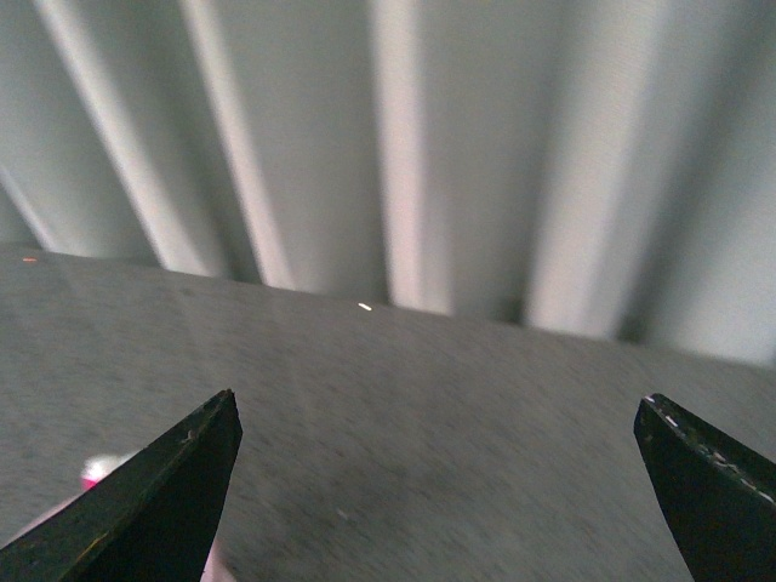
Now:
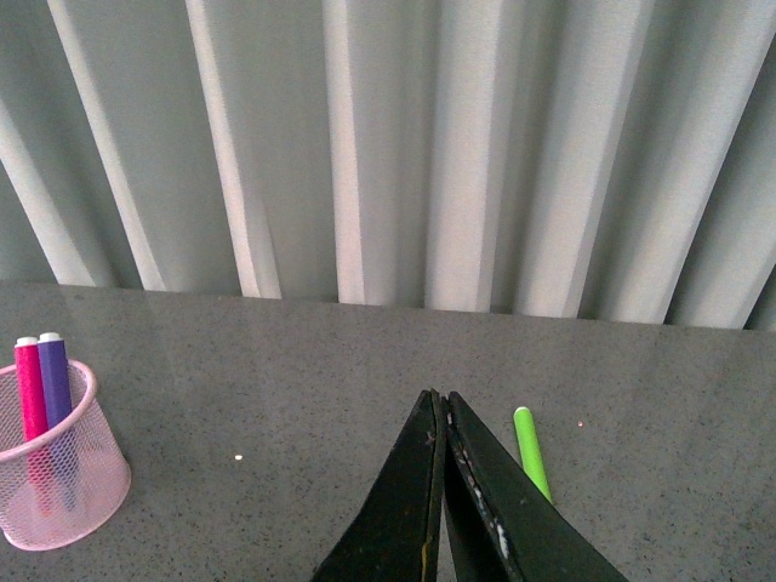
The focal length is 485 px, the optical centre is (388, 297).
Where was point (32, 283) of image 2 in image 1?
[136, 266]
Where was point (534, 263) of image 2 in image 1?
out of view
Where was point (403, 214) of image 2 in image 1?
[670, 209]
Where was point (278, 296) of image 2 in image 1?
[445, 312]
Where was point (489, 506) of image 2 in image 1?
on the gripper
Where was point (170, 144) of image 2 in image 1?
[314, 90]
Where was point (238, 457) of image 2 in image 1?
out of view
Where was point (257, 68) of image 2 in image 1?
out of view
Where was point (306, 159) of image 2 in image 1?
[521, 115]
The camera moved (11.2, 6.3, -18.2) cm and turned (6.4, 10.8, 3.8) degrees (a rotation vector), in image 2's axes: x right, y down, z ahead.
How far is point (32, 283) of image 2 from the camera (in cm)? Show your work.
Same point in image 1: (136, 266)
Lens distortion: small
With the camera's turn undone = (136, 266) rotated by (-6.4, -10.8, -3.8) degrees = (5, 342)
Shift in y = 342 - 283 = 59 px
Pixels from centre = 342 - 297 = 45 px
Depth = (focal length · move down - pixels from centre · move ahead) / shift = (485 · 6.3 - 45 · (-18.2)) / 59 = (3055.5 - (-819)) / 59 = 3874.5 / 59 = 65.7 cm
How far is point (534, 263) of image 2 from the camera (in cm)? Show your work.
Same point in image 1: out of view, so can't triangulate
Depth ≈ 55.2 cm
